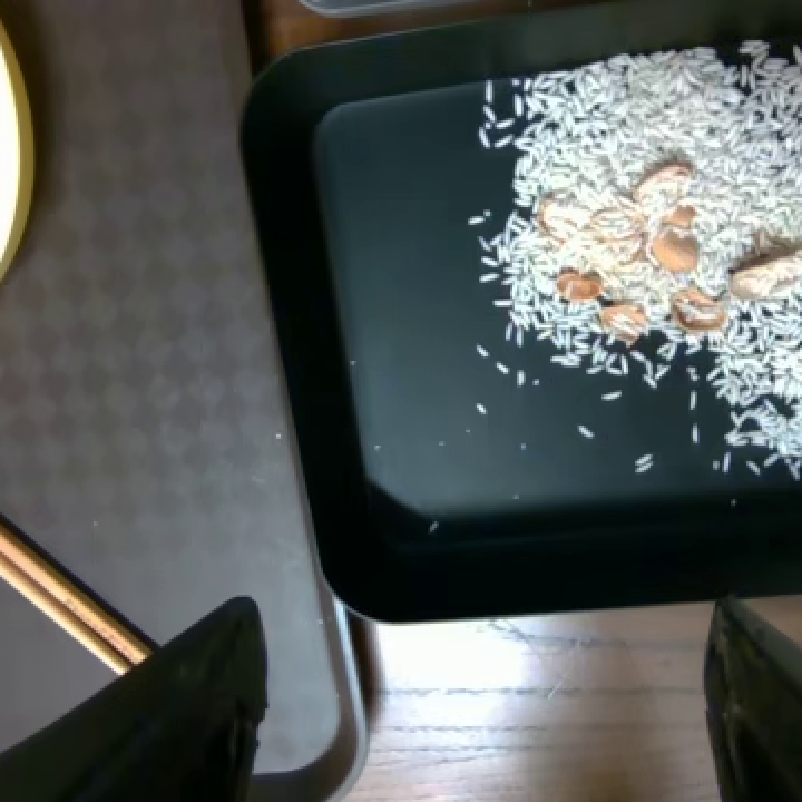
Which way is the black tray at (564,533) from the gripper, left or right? right
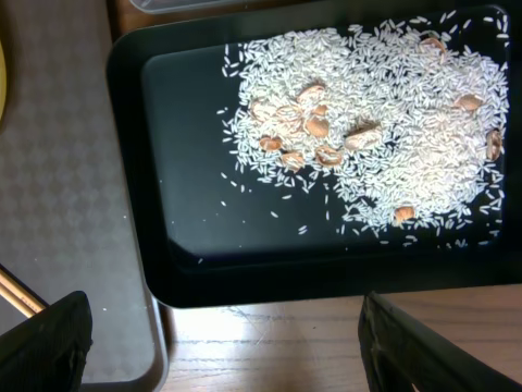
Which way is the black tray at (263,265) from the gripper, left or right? right
